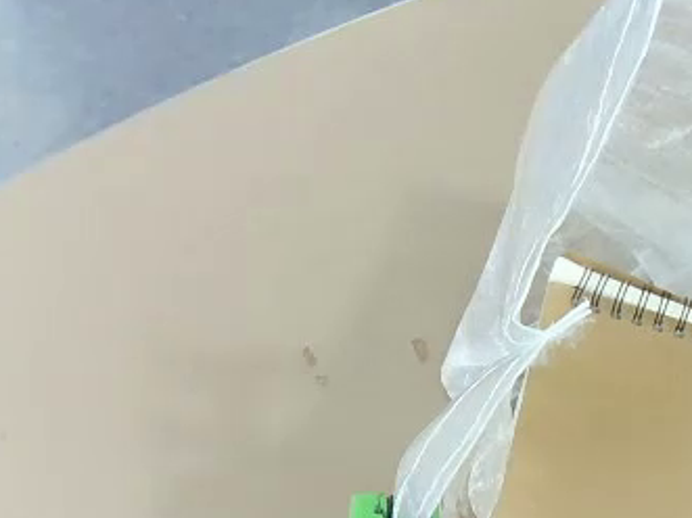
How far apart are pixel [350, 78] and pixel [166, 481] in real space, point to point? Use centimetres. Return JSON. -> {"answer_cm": 24.3}
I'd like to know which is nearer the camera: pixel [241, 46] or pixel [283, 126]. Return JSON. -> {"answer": "pixel [283, 126]"}
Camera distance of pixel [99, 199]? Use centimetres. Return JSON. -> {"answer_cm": 42.1}
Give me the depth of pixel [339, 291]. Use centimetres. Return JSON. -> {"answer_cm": 39.8}
